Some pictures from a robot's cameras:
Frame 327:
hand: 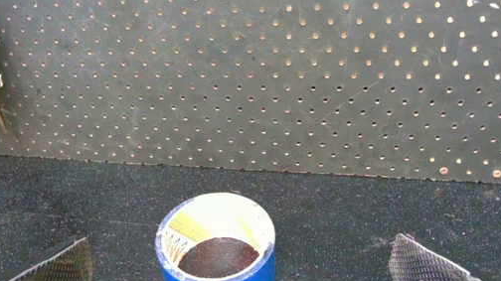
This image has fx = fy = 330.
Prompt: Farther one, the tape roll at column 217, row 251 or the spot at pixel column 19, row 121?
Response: spot at pixel column 19, row 121

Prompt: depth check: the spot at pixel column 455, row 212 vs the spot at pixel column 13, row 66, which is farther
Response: spot at pixel column 13, row 66

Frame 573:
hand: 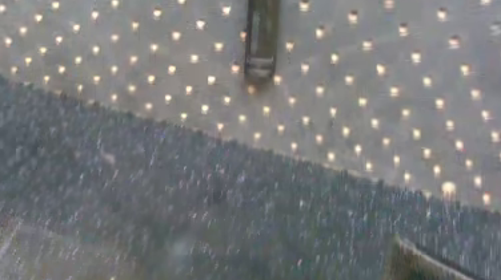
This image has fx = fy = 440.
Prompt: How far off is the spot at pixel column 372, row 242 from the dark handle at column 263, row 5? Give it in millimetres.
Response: 162

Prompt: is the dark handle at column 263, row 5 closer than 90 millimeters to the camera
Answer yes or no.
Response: no

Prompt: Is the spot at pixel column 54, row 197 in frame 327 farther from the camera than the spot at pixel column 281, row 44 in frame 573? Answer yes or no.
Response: yes

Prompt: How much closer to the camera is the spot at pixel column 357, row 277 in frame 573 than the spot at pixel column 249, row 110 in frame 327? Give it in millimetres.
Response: 87

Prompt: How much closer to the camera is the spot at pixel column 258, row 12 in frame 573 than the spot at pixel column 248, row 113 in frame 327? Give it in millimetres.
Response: 139

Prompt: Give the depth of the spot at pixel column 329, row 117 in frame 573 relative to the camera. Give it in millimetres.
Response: 281

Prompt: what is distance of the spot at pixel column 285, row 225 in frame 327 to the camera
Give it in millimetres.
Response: 313

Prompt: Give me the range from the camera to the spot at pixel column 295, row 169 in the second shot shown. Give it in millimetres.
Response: 309

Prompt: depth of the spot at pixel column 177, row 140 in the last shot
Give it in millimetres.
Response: 303

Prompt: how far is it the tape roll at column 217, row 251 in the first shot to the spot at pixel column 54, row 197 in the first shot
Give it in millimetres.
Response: 209

